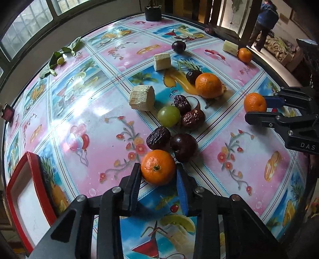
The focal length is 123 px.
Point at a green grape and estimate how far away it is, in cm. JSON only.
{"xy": [169, 116], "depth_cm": 13.1}
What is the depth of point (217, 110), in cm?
15.2
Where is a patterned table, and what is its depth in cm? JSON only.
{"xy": [84, 112], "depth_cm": 16.1}
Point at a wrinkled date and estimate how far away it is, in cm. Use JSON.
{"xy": [158, 138], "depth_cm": 12.7}
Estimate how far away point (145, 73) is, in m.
0.181
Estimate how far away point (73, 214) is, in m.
0.050
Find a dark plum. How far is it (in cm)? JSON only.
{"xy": [185, 146], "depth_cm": 11.7}
